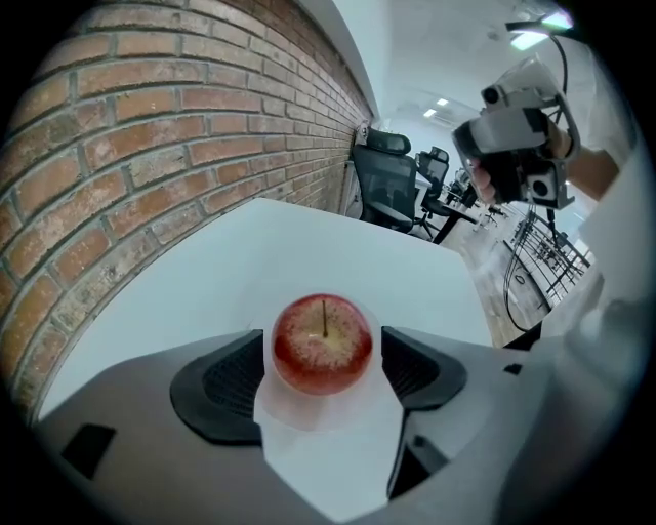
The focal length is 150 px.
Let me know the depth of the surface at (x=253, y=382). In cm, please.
Approx. 6.5 centimetres.
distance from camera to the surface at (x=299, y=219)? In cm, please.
Approx. 34.8 centimetres.
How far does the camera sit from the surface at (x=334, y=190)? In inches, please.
Approx. 48.1 inches.
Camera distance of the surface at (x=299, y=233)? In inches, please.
Approx. 12.1 inches.
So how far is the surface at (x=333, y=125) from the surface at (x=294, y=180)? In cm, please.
Approx. 54.3 centimetres.
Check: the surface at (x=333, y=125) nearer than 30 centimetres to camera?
No.
